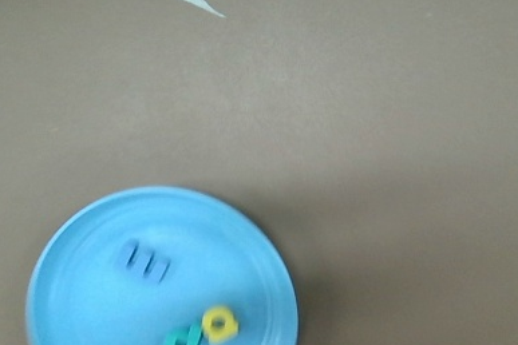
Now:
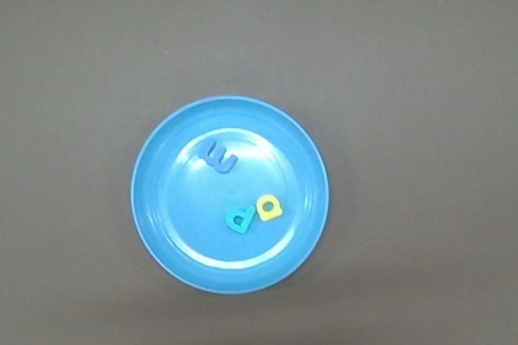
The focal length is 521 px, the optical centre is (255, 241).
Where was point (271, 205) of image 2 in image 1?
[222, 320]
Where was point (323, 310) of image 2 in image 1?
out of view
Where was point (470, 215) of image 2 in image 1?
[496, 305]
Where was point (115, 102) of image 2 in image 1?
out of view
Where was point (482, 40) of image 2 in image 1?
[495, 63]
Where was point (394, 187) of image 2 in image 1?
[388, 279]
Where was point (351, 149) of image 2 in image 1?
[324, 233]
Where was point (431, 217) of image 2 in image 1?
[443, 312]
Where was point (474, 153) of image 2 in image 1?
[495, 220]
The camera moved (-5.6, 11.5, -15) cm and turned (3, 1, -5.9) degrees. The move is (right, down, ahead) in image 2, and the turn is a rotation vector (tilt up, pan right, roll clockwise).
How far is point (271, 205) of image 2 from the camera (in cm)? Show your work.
Match in image 1: (222, 320)
Lens distortion: small
Without the rotation = (222, 320) rotated by (-3, -1, 5.9) degrees = (203, 344)
Disparity in y = 344 - 205 = 139 px
Pixels from centre = 344 - 241 = 103 px
Depth = (focal length * move down - pixels from centre * move ahead) / disparity = (521 * 11.5 - 103 * (-15)) / 139 = (5991.5 - (-1545)) / 139 = 7536.5 / 139 = 54.2 cm
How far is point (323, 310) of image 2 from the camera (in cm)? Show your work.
Match in image 1: out of view, so can't triangulate
Estimated depth ≈ 55.8 cm
